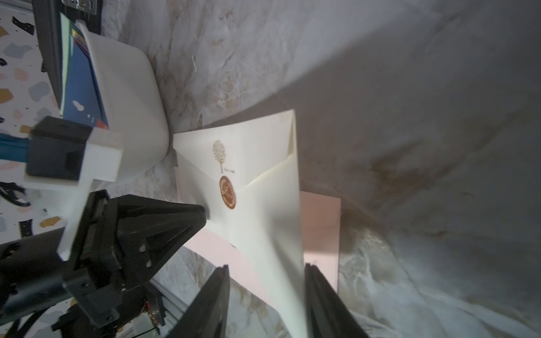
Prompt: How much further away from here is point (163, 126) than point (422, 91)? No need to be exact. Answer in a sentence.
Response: Seen from the camera, point (163, 126) lies further off than point (422, 91) by about 6 inches.

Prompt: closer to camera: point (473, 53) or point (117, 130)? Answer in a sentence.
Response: Between point (473, 53) and point (117, 130), the one more in the foreground is point (473, 53).

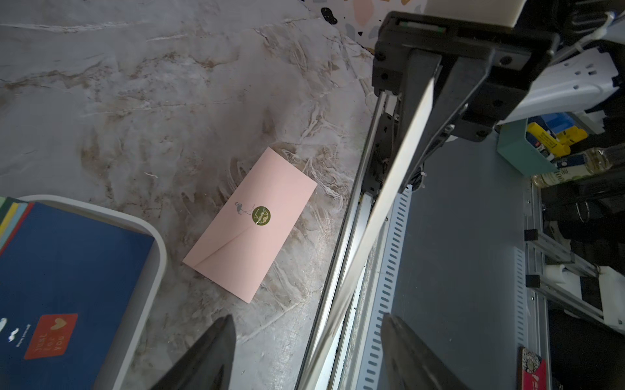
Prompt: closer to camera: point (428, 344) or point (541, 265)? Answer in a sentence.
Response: Between point (428, 344) and point (541, 265), the one more in the foreground is point (428, 344).

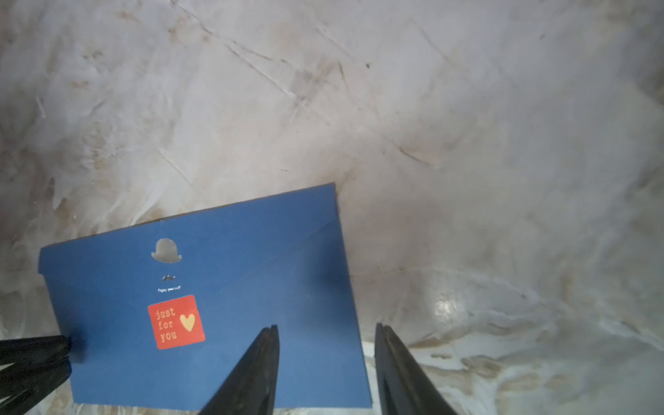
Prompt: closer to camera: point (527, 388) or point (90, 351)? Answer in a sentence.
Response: Between point (527, 388) and point (90, 351), the one more in the foreground is point (527, 388).

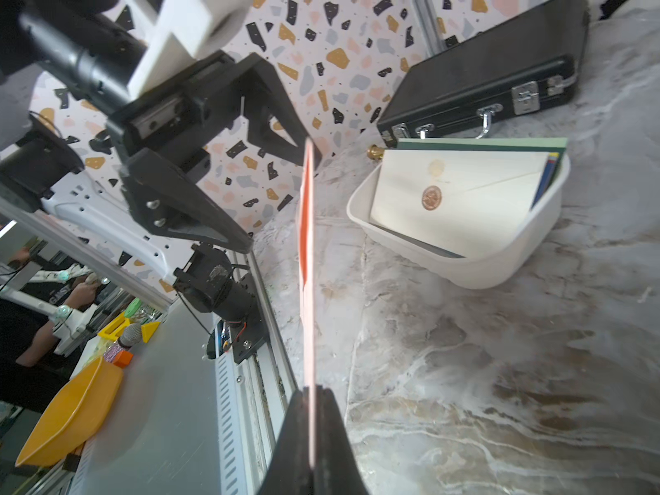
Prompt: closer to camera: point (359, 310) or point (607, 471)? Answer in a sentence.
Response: Between point (359, 310) and point (607, 471), the one more in the foreground is point (607, 471).

